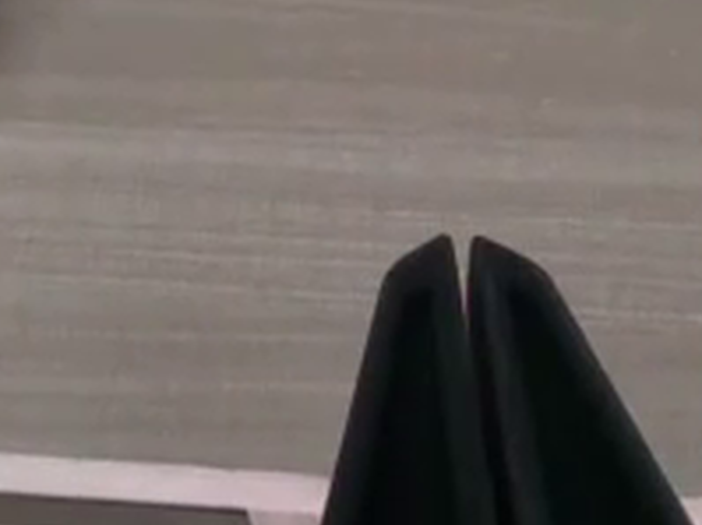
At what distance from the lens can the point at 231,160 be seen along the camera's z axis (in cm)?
43.3

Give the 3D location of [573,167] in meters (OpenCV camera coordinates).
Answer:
(0.083, -0.035, 0.425)

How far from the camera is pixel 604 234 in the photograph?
1.339 ft

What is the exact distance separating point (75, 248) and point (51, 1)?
132 millimetres

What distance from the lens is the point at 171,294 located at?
39.8 centimetres

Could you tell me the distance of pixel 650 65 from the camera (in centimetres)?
45.5

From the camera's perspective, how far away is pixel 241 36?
0.471 metres

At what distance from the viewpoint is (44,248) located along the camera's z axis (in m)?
0.411

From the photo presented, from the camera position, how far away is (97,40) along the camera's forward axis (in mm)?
473

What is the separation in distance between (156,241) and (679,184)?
0.190 meters

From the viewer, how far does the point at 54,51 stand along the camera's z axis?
0.469m

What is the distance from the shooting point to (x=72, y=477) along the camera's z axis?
0.371m

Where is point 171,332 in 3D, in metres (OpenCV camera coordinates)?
(-0.060, 0.024, 0.388)

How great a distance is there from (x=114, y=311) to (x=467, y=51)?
176mm

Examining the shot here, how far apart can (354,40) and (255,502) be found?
0.641 feet

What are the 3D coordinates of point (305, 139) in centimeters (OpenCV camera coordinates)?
(-1.7, -4.6, 43.7)
